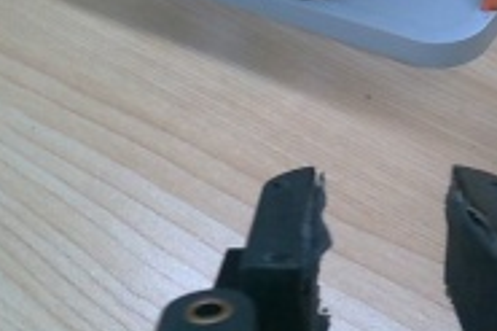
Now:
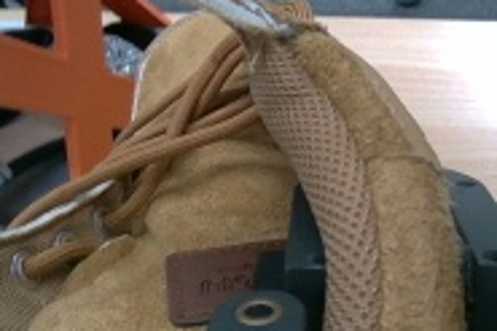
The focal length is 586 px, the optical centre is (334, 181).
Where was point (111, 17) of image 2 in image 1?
out of view
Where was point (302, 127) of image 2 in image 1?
out of view
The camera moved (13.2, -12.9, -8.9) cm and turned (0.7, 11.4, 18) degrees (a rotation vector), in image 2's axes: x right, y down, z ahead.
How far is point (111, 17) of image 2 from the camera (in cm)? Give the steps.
Match in image 1: out of view, so can't triangulate
Estimated depth: about 48.4 cm
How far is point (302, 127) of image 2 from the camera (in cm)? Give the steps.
Match in image 1: out of view, so can't triangulate
Estimated depth: about 9.2 cm
